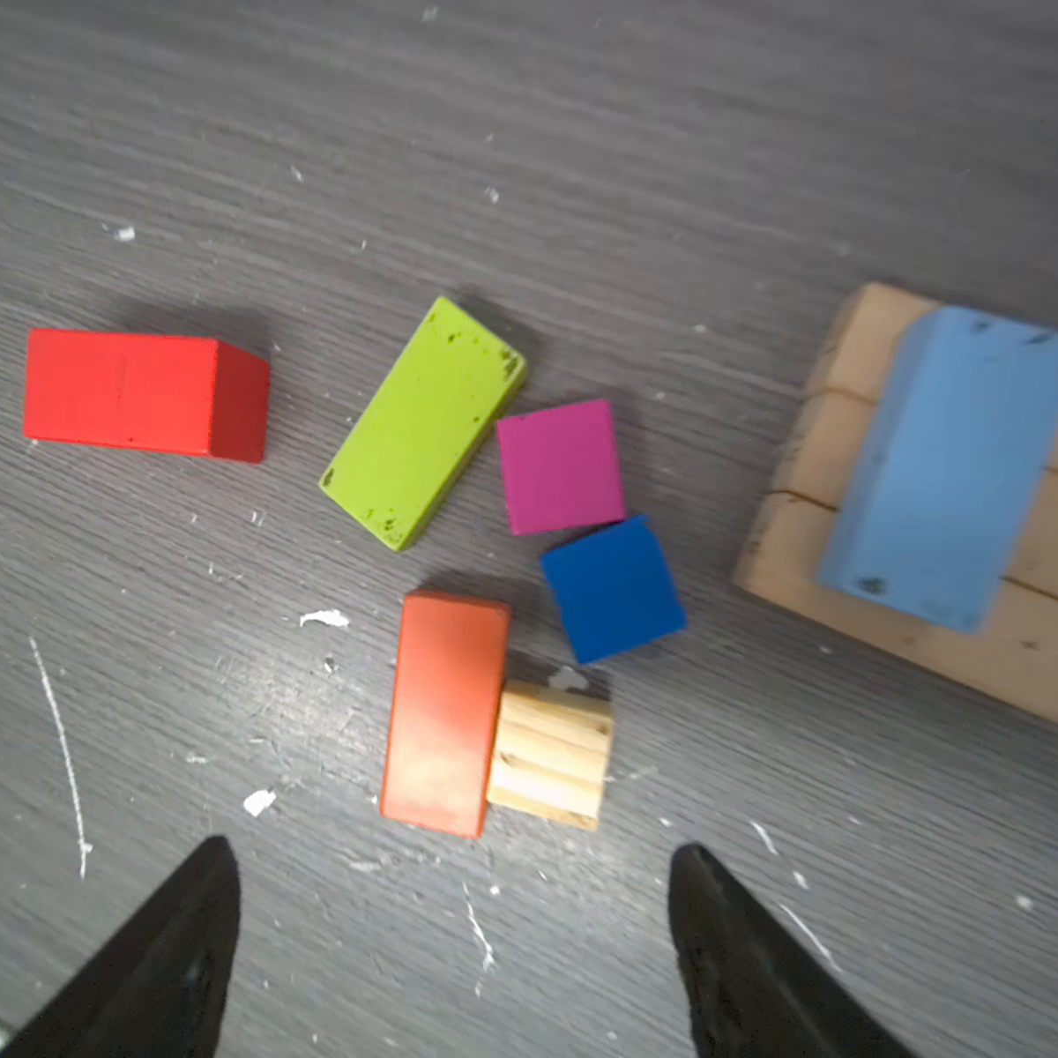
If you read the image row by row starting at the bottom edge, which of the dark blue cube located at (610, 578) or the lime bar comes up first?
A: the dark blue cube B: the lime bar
A
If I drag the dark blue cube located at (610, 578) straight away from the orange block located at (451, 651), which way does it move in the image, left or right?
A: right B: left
A
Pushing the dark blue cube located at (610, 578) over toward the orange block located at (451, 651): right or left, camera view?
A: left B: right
A
